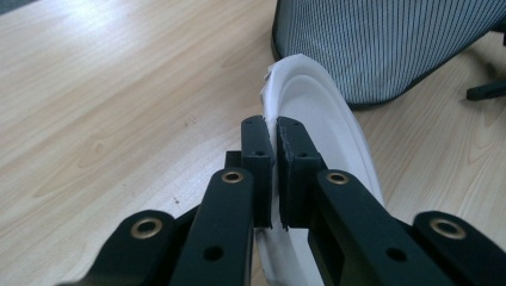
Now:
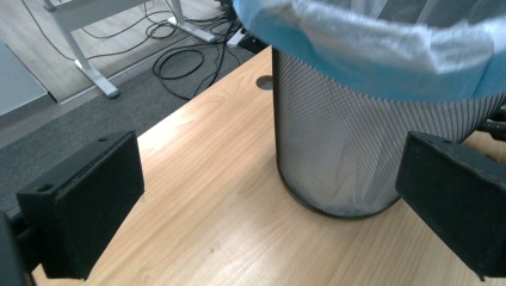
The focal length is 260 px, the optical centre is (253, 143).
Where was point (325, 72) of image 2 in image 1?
out of view
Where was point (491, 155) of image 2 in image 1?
[494, 65]
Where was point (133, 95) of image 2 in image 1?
out of view
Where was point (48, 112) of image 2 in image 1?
out of view
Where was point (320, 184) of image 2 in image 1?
[333, 51]
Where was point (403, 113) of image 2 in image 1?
out of view
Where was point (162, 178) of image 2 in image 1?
[122, 36]
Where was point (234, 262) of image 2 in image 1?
[213, 139]
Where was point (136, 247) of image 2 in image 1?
[85, 111]
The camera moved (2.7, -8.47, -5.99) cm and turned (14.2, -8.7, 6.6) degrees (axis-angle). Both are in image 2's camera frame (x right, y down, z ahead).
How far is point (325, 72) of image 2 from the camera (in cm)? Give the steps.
Match in image 1: out of view, so can't triangulate
Depth: about 16.7 cm
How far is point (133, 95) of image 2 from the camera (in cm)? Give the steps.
Match in image 1: out of view, so can't triangulate
Depth: about 152.1 cm
